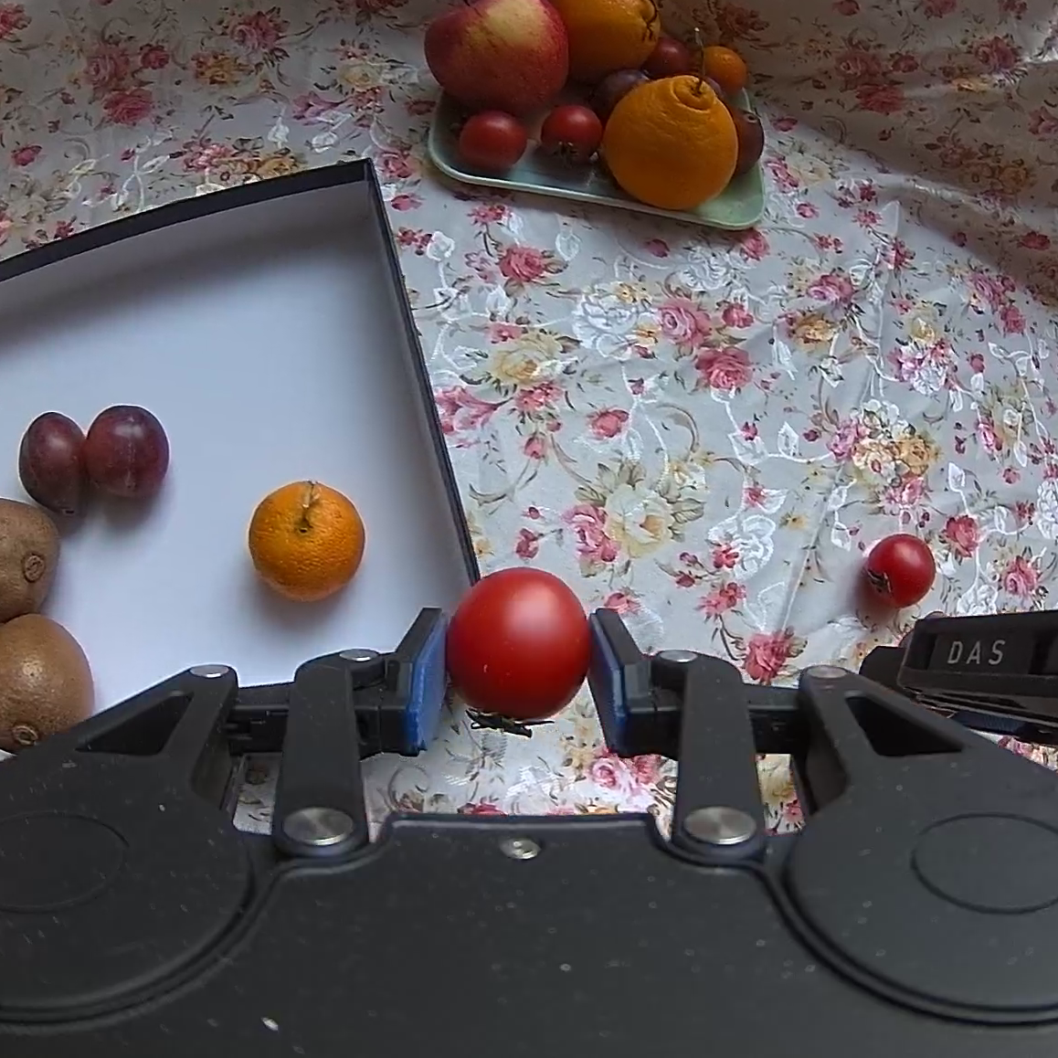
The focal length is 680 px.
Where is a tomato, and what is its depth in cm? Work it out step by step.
Position in the image: (517, 643)
Edges: (504, 717), (534, 569)
Size in the image = √((534 − 504)² + (717 − 569)²) = 151 px
Actual size ≈ 3.2 cm
Depth = focal length × actual size / size in the image = 680 × 3.2 / 151 = 14.4 cm
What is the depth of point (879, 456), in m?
0.31
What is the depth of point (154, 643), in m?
0.23
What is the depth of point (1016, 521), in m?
0.31
